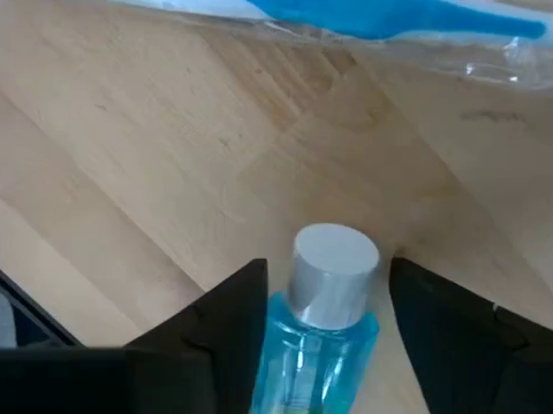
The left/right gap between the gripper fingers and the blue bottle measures 0.3 centimetres left.
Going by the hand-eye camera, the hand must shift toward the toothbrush up.
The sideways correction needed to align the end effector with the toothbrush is 2.0 centimetres right.
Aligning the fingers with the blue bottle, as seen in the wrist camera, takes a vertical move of 0.9 centimetres down.
